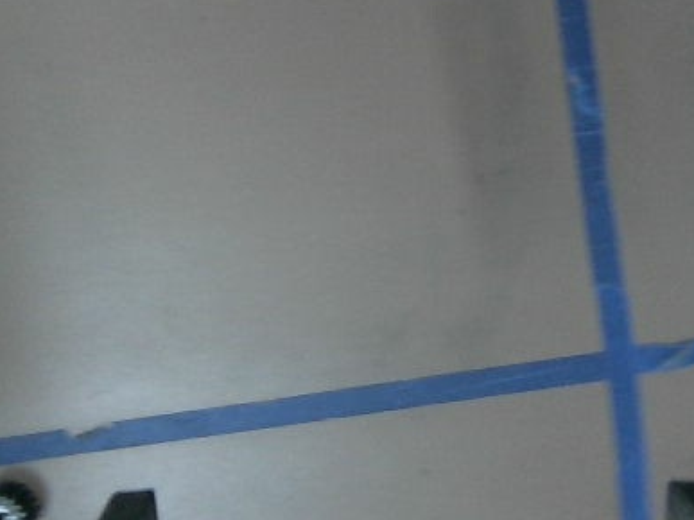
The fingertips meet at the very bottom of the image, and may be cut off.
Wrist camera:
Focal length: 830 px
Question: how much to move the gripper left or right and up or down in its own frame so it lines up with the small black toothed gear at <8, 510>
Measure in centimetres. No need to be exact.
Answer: The gripper should go 13 centimetres to the left and 7 centimetres down.

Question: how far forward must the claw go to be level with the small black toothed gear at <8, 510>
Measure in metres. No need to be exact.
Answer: Around 0.13 metres to go.

